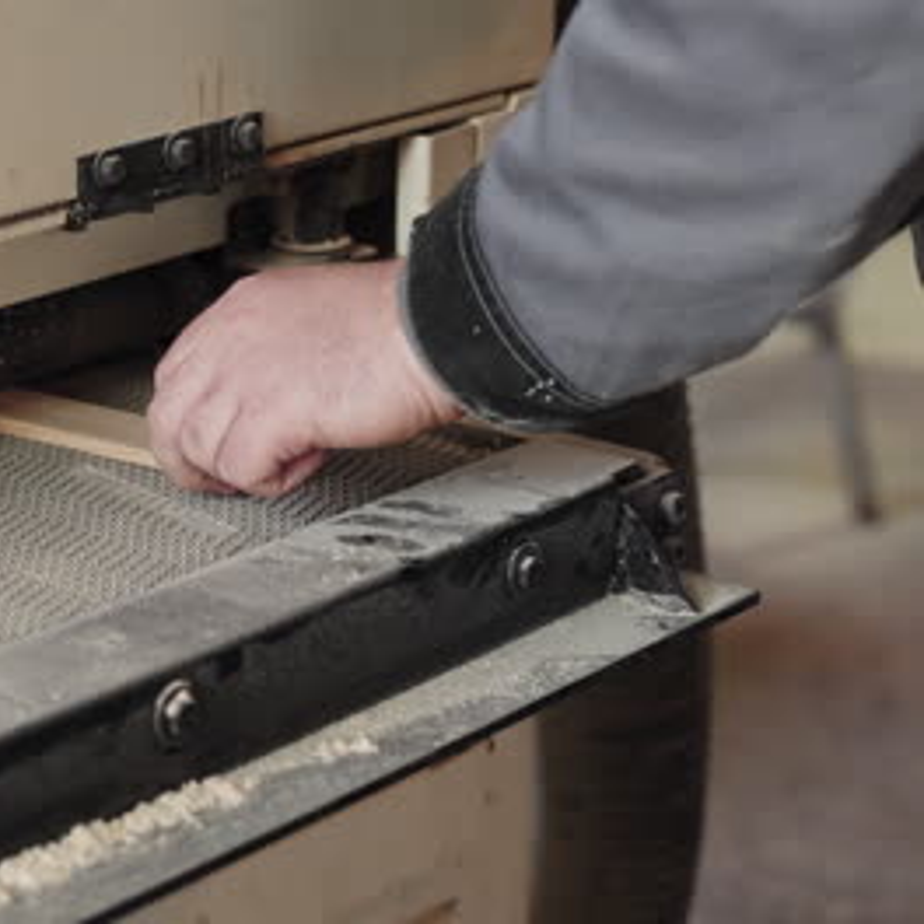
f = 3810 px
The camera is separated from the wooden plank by 6 ft.
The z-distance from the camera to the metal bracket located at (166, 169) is 6 ft.
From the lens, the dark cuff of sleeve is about 6 ft away.
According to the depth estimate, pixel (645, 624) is 6 ft from the camera.
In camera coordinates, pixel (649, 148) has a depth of 6 ft.
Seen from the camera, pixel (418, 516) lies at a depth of 6 ft.
